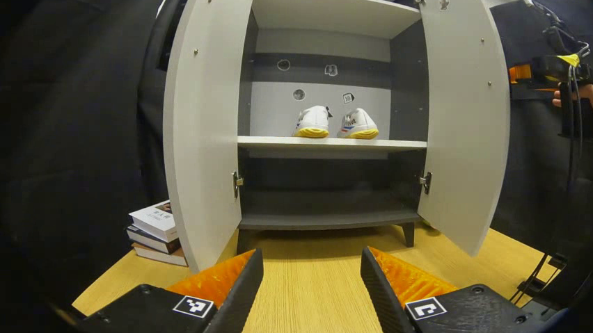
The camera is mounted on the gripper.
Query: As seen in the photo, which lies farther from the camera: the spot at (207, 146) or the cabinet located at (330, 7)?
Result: the cabinet located at (330, 7)
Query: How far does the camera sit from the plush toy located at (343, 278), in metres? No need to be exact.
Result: no plush toy visible
